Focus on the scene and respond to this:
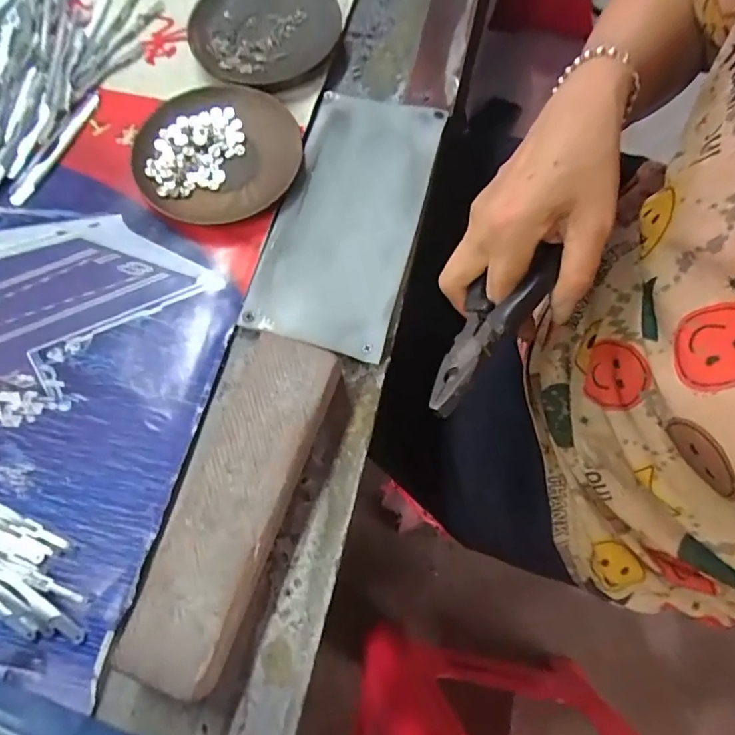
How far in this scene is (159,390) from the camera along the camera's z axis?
314 mm

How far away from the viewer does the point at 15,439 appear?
1.006 ft

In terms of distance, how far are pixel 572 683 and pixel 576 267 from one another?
27.08 inches

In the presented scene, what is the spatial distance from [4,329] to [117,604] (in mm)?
191

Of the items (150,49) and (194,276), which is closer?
(194,276)

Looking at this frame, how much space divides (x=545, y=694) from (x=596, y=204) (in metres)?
0.713

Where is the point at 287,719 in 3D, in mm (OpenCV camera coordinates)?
(-41, 182, 261)

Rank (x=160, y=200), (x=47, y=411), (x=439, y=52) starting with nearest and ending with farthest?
(x=47, y=411), (x=160, y=200), (x=439, y=52)

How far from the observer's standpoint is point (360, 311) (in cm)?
32.5

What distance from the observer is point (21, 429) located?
308 millimetres

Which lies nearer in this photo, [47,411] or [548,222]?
[548,222]

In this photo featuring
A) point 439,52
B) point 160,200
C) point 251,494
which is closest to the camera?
point 251,494

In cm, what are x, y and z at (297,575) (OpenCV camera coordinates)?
(-3.9, 11.6, 28.2)

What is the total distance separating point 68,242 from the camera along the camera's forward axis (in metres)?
0.350

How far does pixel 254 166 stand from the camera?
368 millimetres

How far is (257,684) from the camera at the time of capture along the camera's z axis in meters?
0.265

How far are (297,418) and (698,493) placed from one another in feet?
0.778

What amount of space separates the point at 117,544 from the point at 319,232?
0.744 ft

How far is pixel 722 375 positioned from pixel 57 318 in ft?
1.271

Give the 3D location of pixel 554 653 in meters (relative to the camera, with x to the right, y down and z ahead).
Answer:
(0.328, 0.502, 0.889)

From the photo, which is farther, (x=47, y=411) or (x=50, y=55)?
(x=50, y=55)

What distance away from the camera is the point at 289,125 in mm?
372

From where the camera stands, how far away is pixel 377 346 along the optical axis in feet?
1.036
